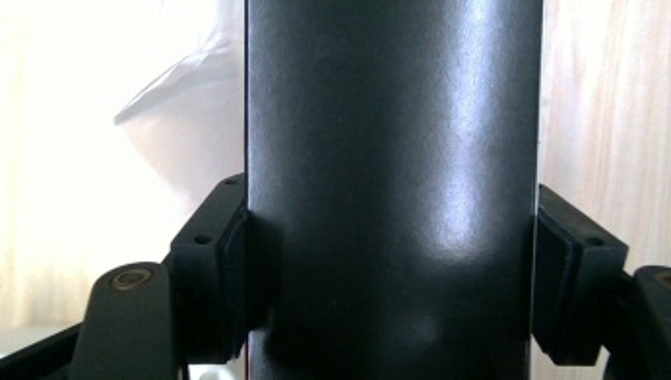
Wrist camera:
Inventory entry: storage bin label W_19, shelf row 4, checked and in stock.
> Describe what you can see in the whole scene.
A large, shiny black object fills the middle of the view, with black gripper fingers on either side of it. Behind it is a pale surface with a wood-like grain, and something whitish and thin, like paper or plastic, lies at the upper left.
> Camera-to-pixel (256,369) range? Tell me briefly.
Roughly 87 millimeters.
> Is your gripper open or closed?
Your gripper's jaws are apart, with a wide object between them.
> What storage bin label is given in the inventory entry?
The storage bin label is W_19.
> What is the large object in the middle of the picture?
A glossy black box-like object
